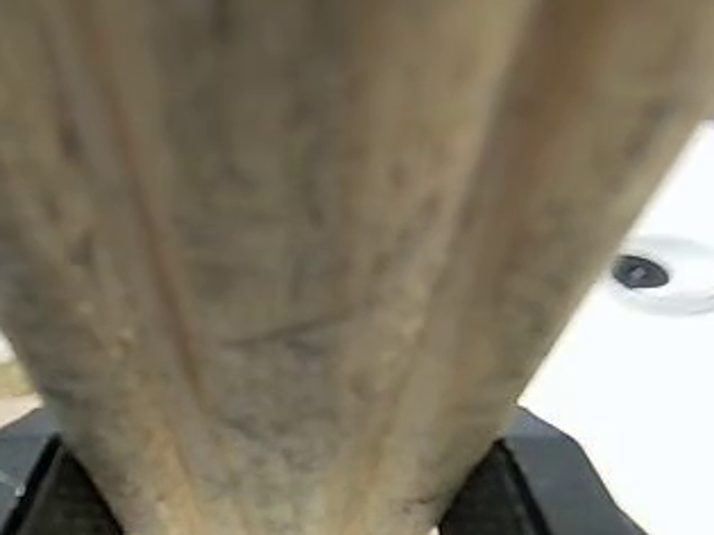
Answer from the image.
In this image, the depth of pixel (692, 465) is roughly 9.0 in.
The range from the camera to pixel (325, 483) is 2.7 in.
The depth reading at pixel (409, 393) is 2.5 in.
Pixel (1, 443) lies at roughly 2.6 in from the camera.
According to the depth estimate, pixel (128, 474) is 2.6 in from the camera.
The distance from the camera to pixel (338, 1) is 1.5 in.
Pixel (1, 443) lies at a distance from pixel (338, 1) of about 2.2 in.
